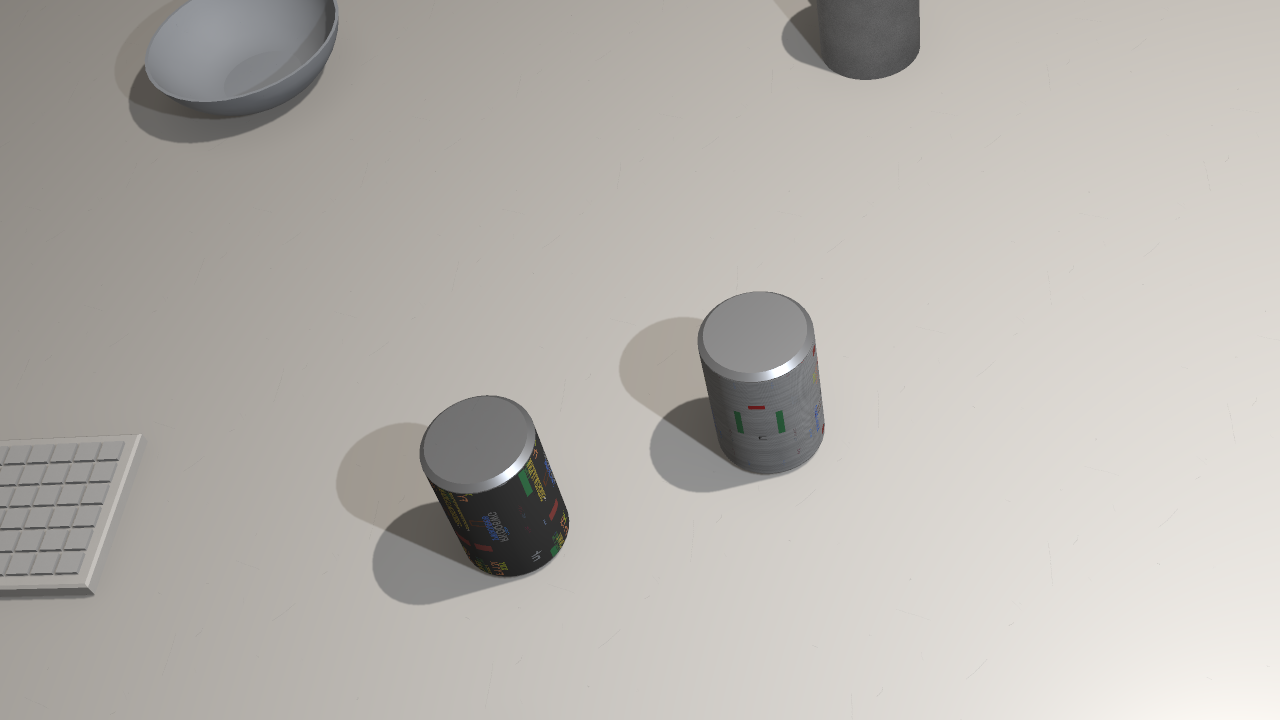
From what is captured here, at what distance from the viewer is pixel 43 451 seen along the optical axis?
1045 mm

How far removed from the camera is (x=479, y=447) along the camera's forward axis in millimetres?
860

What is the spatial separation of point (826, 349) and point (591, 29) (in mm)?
441

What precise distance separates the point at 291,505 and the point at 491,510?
20.7 centimetres

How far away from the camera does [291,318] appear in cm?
111.1

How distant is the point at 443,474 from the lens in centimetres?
85.1

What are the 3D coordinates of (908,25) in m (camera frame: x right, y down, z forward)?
(0.219, -0.273, 1.142)

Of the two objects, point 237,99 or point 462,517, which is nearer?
point 462,517

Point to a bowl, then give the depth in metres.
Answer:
[241,52], 1.336 metres

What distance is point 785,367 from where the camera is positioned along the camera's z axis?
33.86 inches

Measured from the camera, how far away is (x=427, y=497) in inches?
38.56

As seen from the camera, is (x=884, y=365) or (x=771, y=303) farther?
(x=884, y=365)

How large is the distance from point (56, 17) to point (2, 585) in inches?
27.77

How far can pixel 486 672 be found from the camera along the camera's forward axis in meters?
0.886

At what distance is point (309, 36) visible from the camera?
4.337 ft

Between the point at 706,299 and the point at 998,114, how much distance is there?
0.951 ft

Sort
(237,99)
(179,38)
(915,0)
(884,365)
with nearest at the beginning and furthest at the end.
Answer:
(884,365) < (915,0) < (237,99) < (179,38)

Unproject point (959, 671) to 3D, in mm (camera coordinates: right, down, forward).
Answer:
(191, 186, 834)
